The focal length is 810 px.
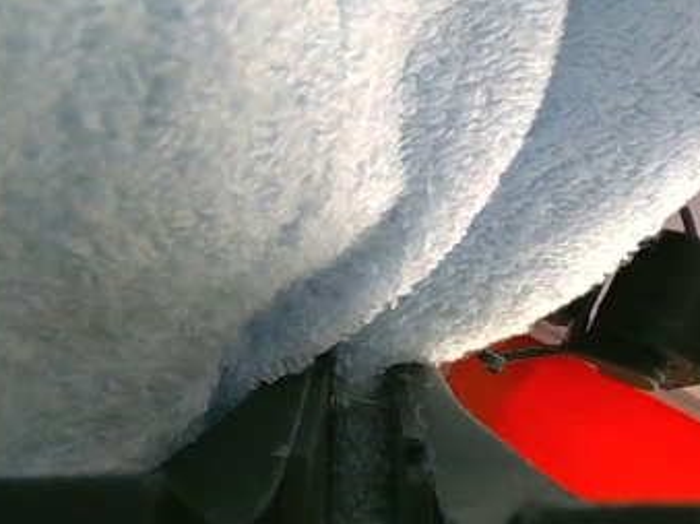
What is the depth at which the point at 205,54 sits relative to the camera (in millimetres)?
71

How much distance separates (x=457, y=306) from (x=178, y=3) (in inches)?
2.99

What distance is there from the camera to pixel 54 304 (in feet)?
0.240

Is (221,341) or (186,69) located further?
(221,341)

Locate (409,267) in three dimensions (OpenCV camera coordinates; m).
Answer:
(0.009, 0.001, 0.119)

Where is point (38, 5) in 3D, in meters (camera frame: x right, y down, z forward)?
(-0.020, -0.017, 0.053)

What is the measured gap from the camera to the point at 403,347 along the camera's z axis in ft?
0.418

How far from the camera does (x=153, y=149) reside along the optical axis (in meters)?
0.071

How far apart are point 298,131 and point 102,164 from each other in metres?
0.028

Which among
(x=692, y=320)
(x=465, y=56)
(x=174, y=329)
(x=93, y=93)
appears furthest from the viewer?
(x=692, y=320)

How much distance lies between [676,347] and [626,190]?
326mm

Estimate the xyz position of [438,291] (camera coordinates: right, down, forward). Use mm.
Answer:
(14, 5, 126)

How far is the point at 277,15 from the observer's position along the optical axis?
0.078 m

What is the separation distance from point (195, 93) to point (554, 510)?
0.048m

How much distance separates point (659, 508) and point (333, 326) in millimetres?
84

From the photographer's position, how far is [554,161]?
126 millimetres

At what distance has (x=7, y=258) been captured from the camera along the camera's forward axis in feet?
0.214

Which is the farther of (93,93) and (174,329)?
(174,329)

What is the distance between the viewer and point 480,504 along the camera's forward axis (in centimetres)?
7.1

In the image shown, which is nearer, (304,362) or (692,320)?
(304,362)

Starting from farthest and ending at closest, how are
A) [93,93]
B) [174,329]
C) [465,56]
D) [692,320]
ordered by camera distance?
[692,320]
[465,56]
[174,329]
[93,93]

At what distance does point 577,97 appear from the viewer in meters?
0.127

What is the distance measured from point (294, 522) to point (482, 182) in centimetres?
5.7
